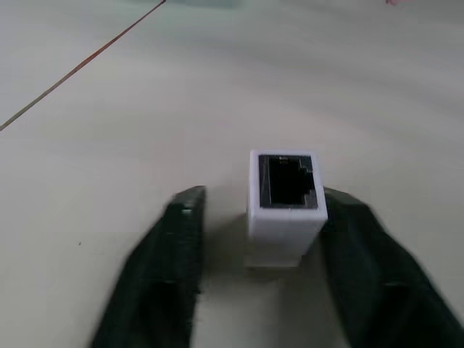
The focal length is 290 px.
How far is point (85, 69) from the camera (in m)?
0.15
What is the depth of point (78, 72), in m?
0.15
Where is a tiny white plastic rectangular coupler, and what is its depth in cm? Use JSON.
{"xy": [283, 233], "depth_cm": 7.6}
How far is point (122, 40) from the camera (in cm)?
17.0
